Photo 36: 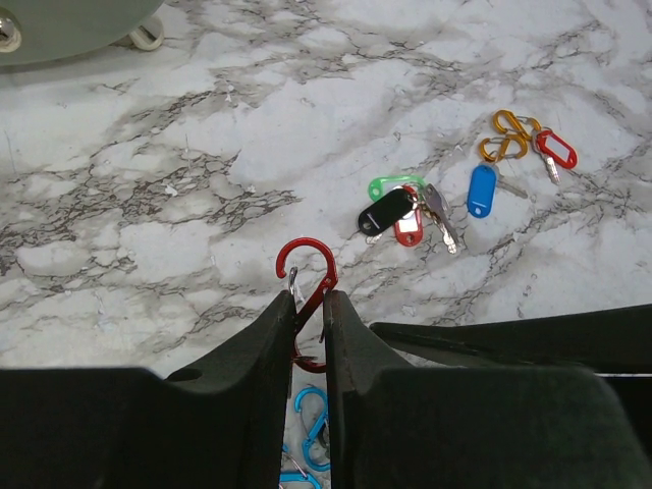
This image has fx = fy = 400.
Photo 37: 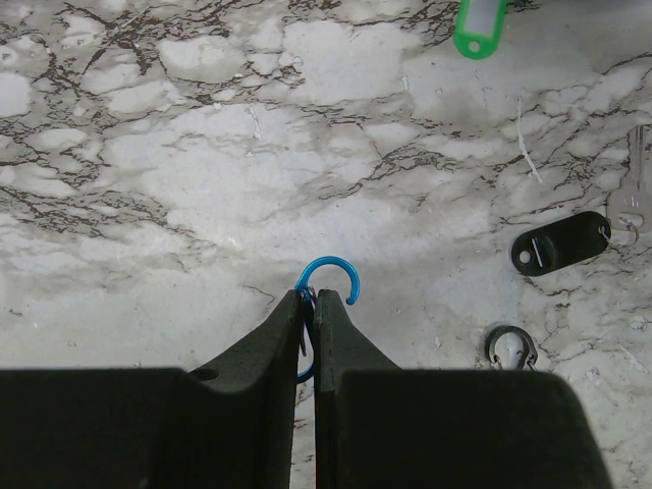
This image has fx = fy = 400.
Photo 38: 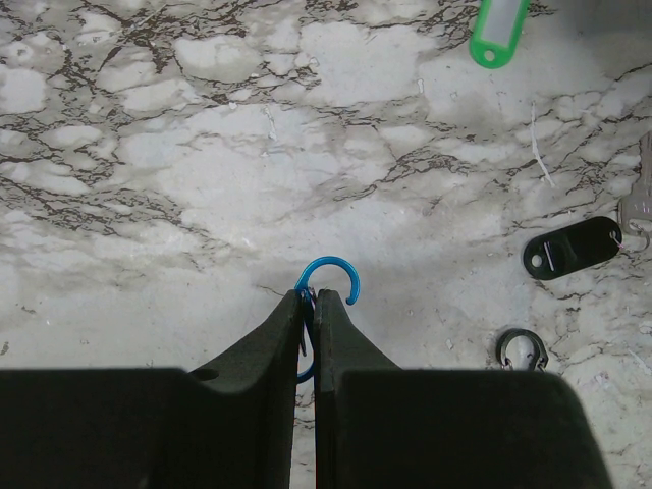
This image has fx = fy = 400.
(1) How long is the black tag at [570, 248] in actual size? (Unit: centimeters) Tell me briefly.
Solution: Roughly 5.1cm.
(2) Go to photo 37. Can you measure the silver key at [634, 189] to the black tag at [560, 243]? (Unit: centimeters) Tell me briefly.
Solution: roughly 4.8cm
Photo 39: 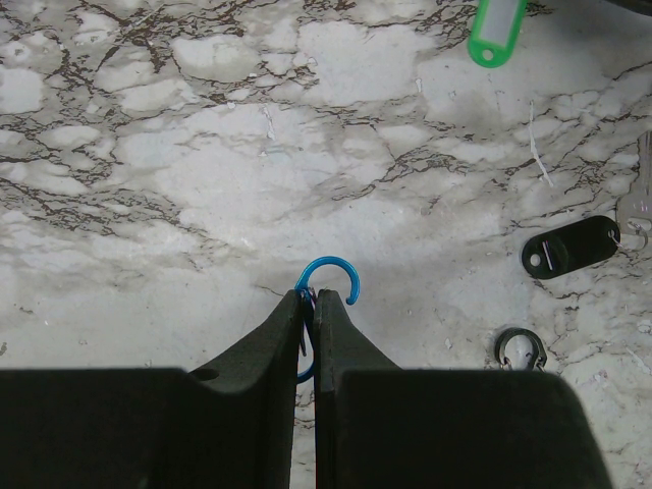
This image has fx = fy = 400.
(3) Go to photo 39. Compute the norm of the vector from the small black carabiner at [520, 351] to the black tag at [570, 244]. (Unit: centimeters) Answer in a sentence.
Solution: The distance is about 5.6cm.
